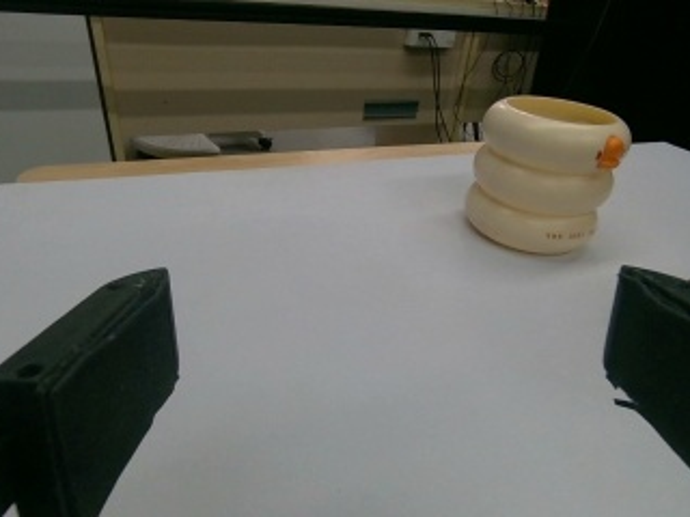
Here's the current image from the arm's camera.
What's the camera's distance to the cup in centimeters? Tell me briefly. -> Maybe 32.1 cm.
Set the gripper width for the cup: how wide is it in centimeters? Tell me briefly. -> 9.6 cm, roughly.
